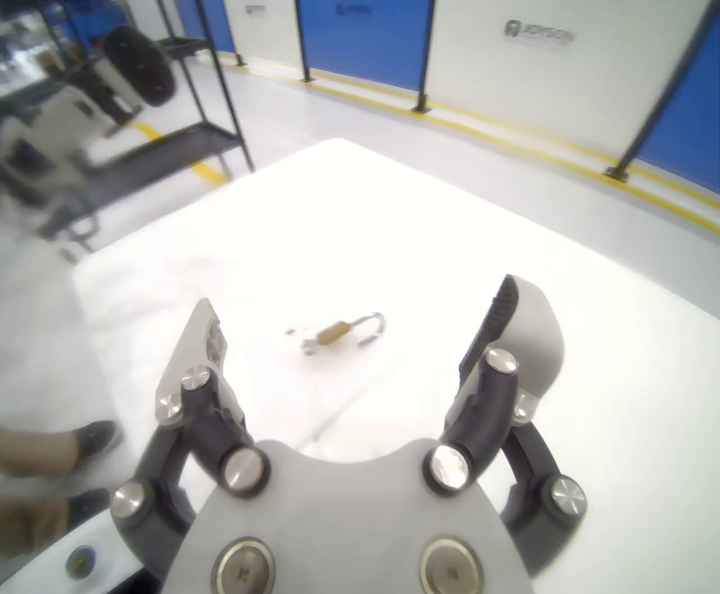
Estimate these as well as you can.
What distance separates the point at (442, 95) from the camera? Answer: The point at (442, 95) sits 207 centimeters from the camera.
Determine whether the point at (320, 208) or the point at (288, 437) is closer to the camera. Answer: From the camera's viewpoint, the closer of the point at (320, 208) and the point at (288, 437) is the point at (288, 437).
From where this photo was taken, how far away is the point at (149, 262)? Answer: The point at (149, 262) appears at a camera distance of 41 centimeters.
